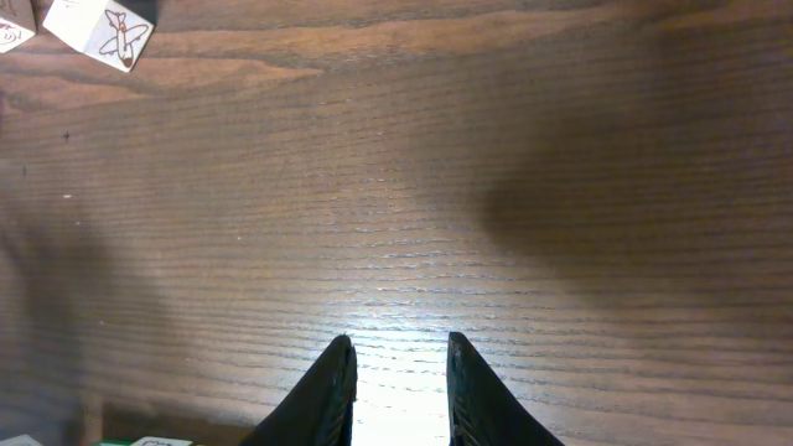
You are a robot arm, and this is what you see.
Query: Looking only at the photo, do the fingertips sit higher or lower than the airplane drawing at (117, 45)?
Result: In the photo, the fingertips appear lower than the airplane drawing at (117, 45).
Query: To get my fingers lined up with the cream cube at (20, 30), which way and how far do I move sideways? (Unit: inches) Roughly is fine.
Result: For the cream cube at (20, 30): 9 inches left.
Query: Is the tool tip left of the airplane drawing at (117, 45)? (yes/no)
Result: No
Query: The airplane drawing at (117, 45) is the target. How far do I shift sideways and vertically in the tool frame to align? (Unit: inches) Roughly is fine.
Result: It's 6 inches left and 3 inches up.
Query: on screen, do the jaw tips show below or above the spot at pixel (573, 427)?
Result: The jaw tips appear above the spot at pixel (573, 427) in the picture.
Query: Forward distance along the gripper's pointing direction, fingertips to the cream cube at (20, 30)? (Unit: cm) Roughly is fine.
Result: Around 18 centimetres forward.
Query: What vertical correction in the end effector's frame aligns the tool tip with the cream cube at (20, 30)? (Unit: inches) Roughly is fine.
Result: Go 3 inches up.
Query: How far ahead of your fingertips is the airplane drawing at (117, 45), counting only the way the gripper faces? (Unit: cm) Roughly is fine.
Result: Close to 15 centimetres.
